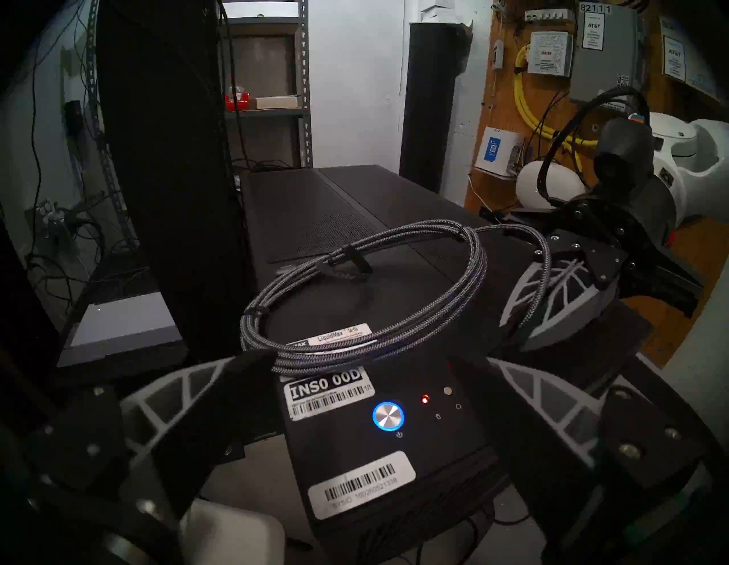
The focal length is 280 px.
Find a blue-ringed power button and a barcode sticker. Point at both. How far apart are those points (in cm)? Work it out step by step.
Blue-ringed power button: at (387, 416), depth ≈ 15.2 cm
Barcode sticker: at (361, 483), depth ≈ 12.1 cm
Gap in the image plane ≈ 2.4 cm
Depth gap = 15.2 - 12.1 = 3.1 cm
Total distance = √(gap in the image plane² + depth gap²) = √(2.4² + 3.1²) = 3.9 cm
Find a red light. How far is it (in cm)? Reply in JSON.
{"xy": [425, 400], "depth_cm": 16.1}
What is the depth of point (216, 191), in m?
0.36
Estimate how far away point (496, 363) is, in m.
0.09
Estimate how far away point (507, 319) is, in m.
0.15
